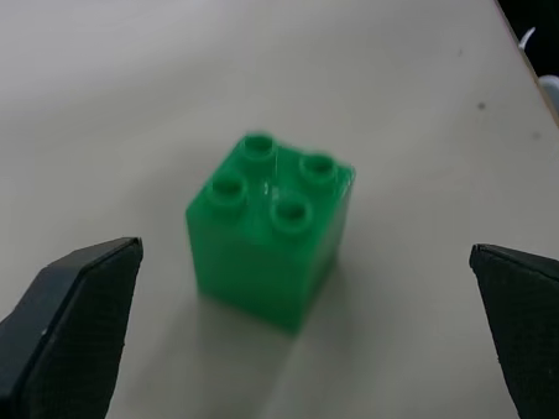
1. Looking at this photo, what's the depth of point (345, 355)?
13.0cm
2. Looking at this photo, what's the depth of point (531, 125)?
19.5cm
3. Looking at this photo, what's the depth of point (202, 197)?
12.5cm
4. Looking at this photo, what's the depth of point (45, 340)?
6.1cm
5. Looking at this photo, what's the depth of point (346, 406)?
12.0cm
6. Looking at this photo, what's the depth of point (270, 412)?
12.0cm
